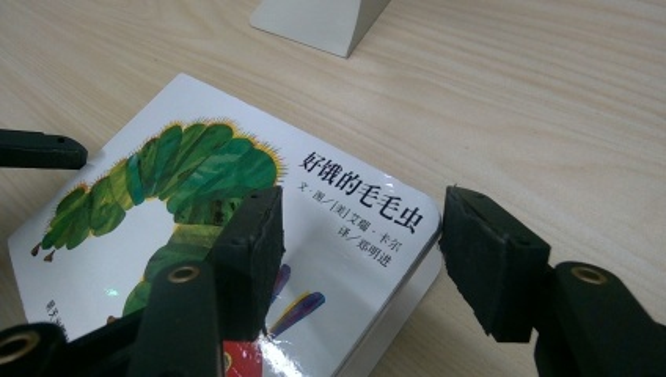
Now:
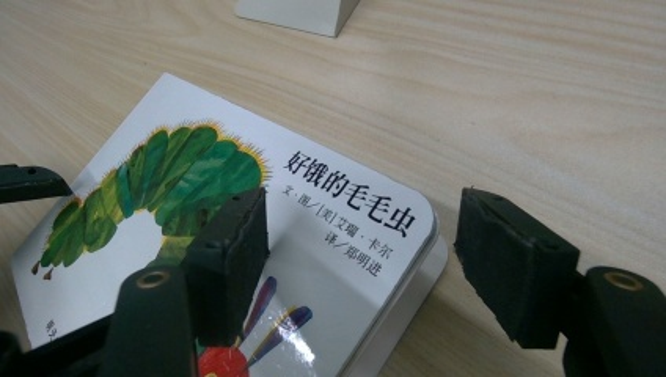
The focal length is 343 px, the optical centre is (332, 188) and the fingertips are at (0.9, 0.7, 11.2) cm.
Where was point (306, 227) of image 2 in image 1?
[320, 221]
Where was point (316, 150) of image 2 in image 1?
[331, 151]
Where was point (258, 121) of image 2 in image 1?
[274, 122]
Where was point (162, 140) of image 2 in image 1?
[176, 134]
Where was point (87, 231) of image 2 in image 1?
[93, 216]
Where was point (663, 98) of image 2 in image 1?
[620, 142]
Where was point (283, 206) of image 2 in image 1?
[298, 201]
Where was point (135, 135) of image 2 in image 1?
[148, 128]
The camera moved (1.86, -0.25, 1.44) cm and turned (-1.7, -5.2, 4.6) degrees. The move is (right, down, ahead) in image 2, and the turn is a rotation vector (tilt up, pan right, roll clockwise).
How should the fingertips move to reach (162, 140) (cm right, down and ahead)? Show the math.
Same point in image 1: (176, 134)
Lens distortion: small
With the camera's turn undone = (176, 134) rotated by (1.7, 5.2, -4.6) degrees = (208, 137)
Parallax in x = 208 − 162 = 46 px
Pixels from centre = 208 − 332 = -124 px
Depth = (focal length × move right − pixels from centre × move ahead) ÷ parallax = (343 × 1.86 − (-124) × 1.44) ÷ 46 = (637.98 − (-178.56)) ÷ 46 = 816.54 ÷ 46 = 17.8 cm
Right of the camera = (x − centre x) × depth ÷ focal length = (162 − 332) × 17.8 ÷ 343 = -8.8 cm
Down from the camera = (y − centre y) × depth ÷ focal length = (140 − 188) × 17.8 ÷ 343 = -2.5 cm
From the fingertips = (right, down, depth) − fingertips = (-8.8, -2.5, 17.8) − (0.9, 0.7, 11.2) = (-9.7, -3.2, 6.6) cm
Between the fingers? no
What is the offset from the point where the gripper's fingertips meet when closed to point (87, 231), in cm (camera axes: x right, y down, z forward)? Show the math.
Same point in image 1: (93, 216)
Lens distortion: small
With the camera's turn undone = (93, 216) rotated by (1.7, 5.2, -4.6) degrees = (140, 221)
Parallax in x = 140 − 87 = 53 px
Pixels from centre = 140 − 332 = -192 px
Depth = (focal length × move right − pixels from centre × move ahead) ÷ parallax = (343 × 1.86 − (-192) × 1.44) ÷ 53 = (637.98 − (-276.48)) ÷ 53 = 914.46 ÷ 53 = 17.3 cm
Right of the camera = (x − centre x) × depth ÷ focal length = (87 − 332) × 17.3 ÷ 343 = -12.4 cm
Down from the camera = (y − centre y) × depth ÷ focal length = (231 − 188) × 17.3 ÷ 343 = 2.2 cm
From the fingertips = (right, down, depth) − fingertips = (-12.4, 2.2, 17.3) − (0.9, 0.7, 11.2) = (-13.3, 1.5, 6.1) cm
Between the fingers? no
